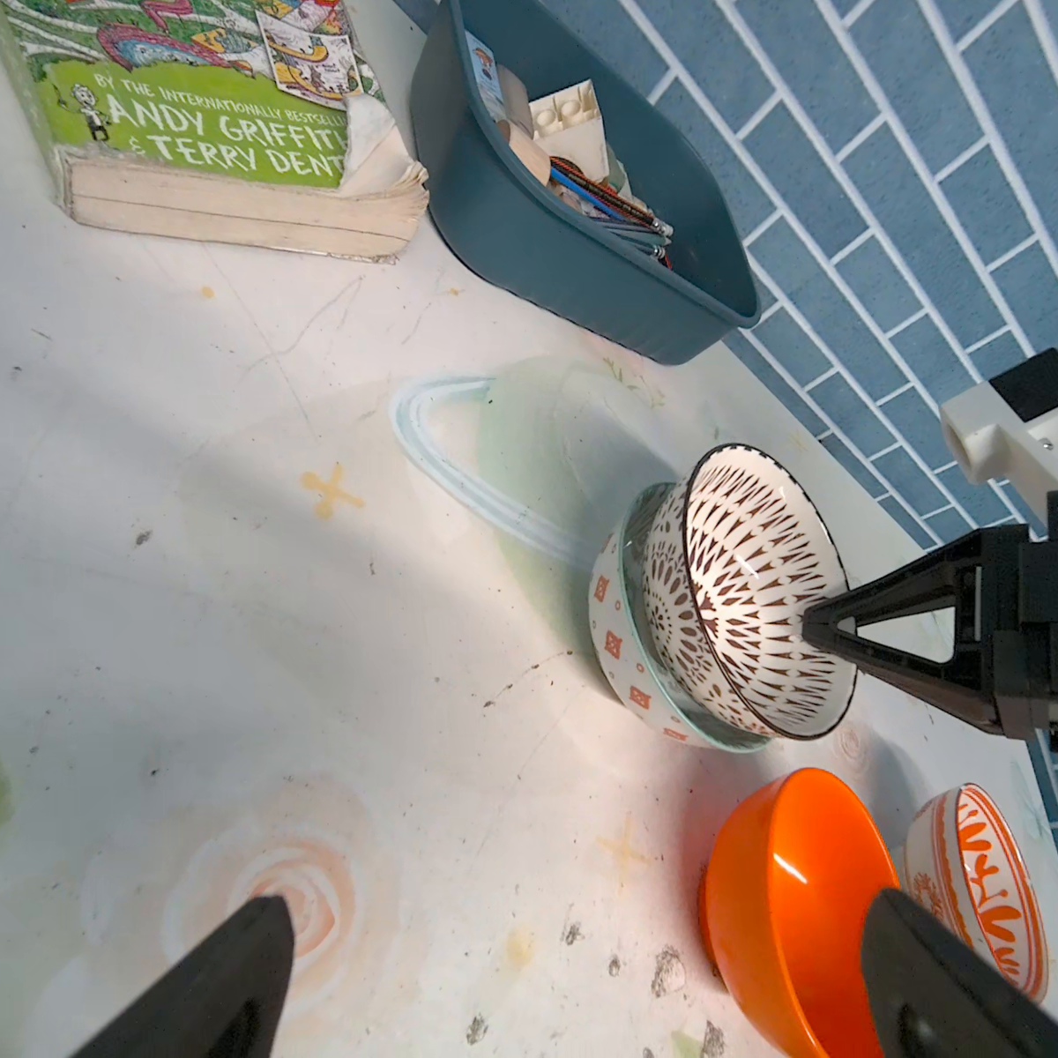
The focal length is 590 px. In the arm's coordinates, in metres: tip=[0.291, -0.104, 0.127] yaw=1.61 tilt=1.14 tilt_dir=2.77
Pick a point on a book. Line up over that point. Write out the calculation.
Book: pixel (207, 112)
Where the gripper would land: (304, 912)
Error right in the image ≈ -0.096 m
Error up in the image ≈ 0.232 m
Image right, in the arm's axes = (cos(yaw), sin(yaw)) = (cos(1.61), sin(1.61)) = (-0.039, 0.999)
Image up, in the arm's axes = (-sin(yaw), cos(yaw)) = (-0.999, -0.039)
Move = error right × image right + error up × image up = -0.096 × (-0.039, 0.999) + 0.232 × (-0.999, -0.039) = (-0.228, -0.105) m
New position = tip + move = (0.291, -0.104) + (-0.228, -0.105) = (0.063, -0.209) m
Length of the move = √((-0.228)² + (-0.105)²) = 0.251 m
Already lined up (within 0.02 m)? 0.251 ≥ 0.02, so no
